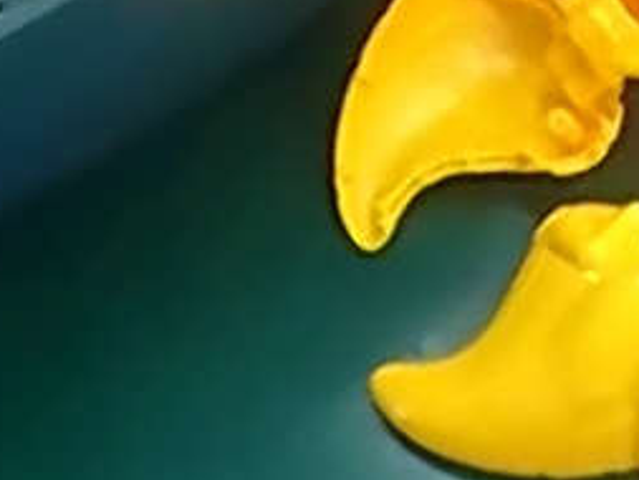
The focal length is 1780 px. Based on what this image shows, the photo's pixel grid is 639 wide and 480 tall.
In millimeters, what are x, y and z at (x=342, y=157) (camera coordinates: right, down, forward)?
(5, -16, 351)

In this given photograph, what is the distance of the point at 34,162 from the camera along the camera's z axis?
0.351 metres

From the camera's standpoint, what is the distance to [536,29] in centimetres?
36.0

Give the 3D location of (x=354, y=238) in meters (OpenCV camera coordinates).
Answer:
(0.007, 0.000, 0.346)

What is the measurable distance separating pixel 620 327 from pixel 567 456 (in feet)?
0.083

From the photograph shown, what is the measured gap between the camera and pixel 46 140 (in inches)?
13.68

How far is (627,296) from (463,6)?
0.087m

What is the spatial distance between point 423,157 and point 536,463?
0.072 m

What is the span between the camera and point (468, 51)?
14.11 inches

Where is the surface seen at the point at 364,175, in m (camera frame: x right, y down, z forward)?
(0.009, -0.013, 0.350)

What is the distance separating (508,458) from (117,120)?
0.340ft

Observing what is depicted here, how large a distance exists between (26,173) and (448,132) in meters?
0.082

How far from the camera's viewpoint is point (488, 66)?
0.358 meters

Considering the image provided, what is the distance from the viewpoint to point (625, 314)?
298mm

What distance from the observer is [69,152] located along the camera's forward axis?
13.89 inches

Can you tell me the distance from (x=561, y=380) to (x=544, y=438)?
12mm

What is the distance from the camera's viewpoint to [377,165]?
35.1 centimetres

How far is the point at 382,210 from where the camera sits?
347mm
